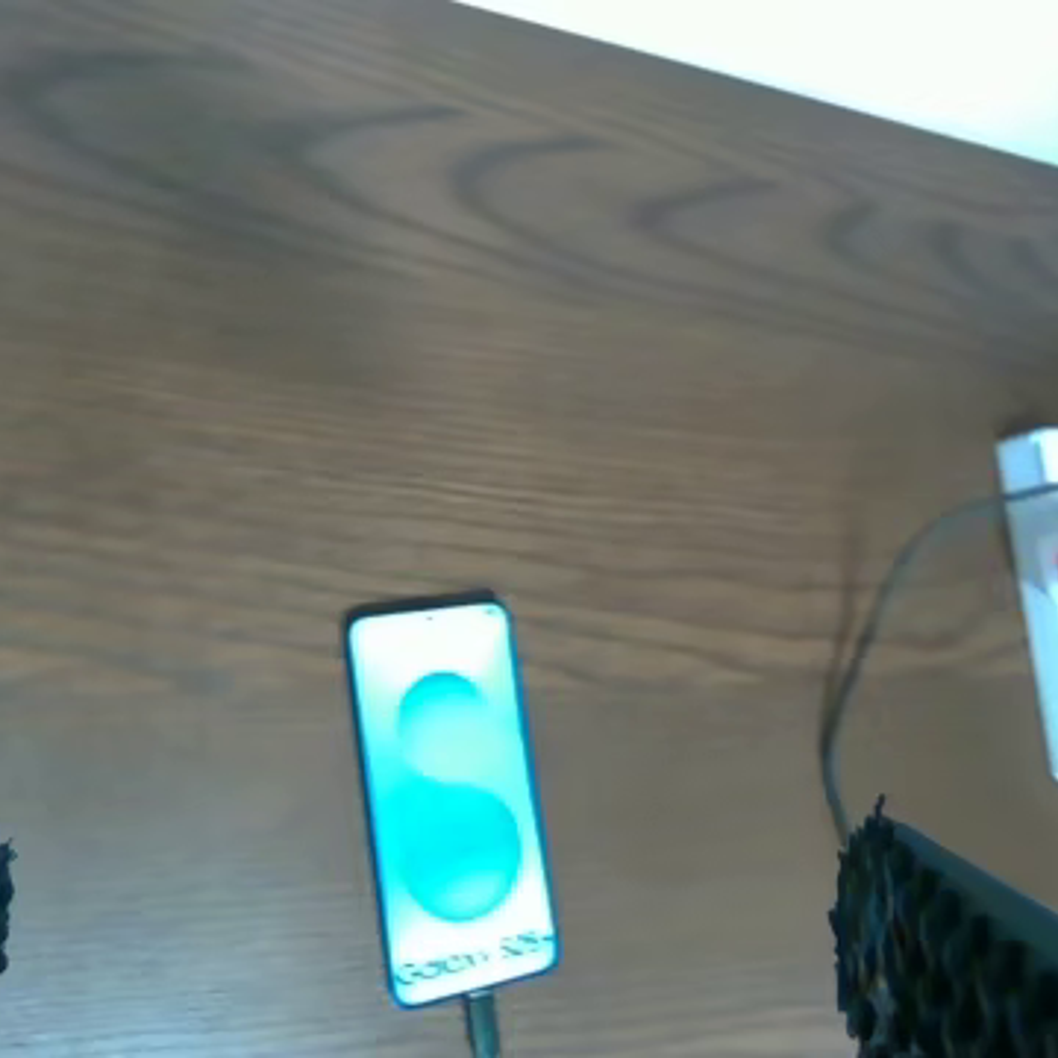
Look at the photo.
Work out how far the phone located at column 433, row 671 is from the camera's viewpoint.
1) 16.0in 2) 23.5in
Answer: 1
